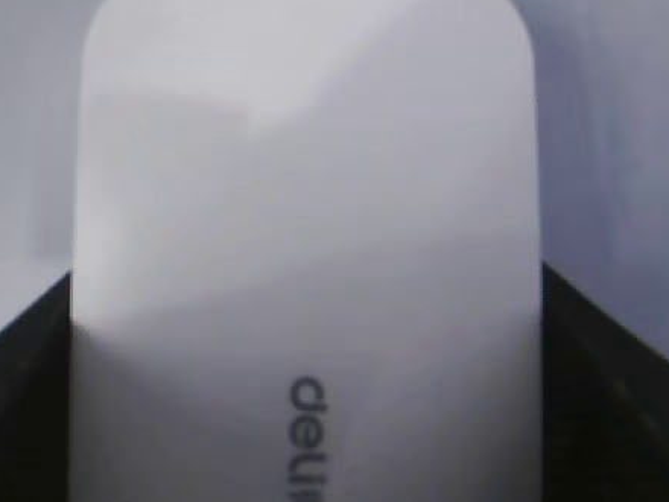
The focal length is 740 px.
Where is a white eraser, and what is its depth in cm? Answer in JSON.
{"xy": [306, 277], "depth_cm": 9.5}
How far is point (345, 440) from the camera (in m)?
0.094
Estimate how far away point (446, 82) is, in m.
0.097
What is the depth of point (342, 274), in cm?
9.5
